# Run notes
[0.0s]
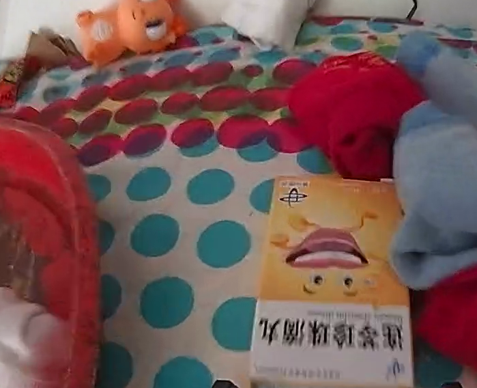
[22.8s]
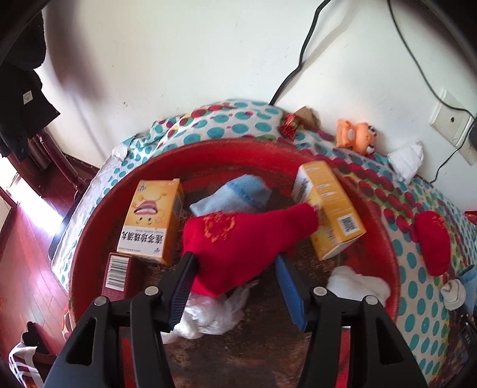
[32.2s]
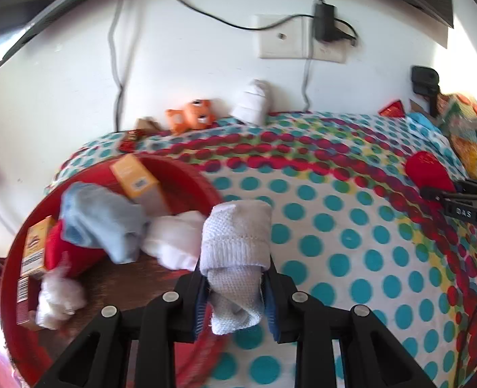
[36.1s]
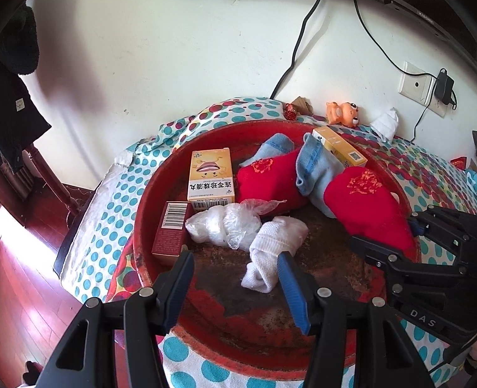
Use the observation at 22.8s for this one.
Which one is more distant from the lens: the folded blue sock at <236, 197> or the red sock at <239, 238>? the folded blue sock
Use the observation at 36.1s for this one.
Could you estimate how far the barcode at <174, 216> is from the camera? 18.3 centimeters
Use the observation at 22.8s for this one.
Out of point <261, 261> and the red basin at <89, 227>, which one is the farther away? the red basin at <89, 227>
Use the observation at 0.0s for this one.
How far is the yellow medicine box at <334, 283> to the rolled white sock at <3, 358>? 11.6 centimeters
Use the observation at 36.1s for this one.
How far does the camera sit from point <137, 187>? 46.5 centimeters
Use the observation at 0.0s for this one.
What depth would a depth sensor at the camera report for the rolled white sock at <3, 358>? 11.7 centimeters
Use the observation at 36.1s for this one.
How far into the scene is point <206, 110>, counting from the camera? 37.0 centimeters
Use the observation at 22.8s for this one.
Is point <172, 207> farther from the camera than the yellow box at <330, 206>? yep
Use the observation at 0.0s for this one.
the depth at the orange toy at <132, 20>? 30.0 centimeters
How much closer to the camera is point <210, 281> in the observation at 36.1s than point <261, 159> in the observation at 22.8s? 5.3 centimeters
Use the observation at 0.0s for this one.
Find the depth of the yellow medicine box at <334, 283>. 13.2 centimeters
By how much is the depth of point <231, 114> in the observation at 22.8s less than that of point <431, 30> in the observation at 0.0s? 4.7 centimeters
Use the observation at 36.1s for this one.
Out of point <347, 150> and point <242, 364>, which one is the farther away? point <347, 150>
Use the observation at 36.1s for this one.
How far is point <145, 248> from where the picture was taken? 15.5 centimeters
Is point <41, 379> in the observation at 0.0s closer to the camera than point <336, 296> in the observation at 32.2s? yep
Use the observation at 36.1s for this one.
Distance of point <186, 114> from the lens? 47.8 centimeters
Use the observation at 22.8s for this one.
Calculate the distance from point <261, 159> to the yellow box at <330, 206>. 10.9 centimeters
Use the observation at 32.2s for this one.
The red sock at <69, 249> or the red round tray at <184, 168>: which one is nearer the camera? the red sock
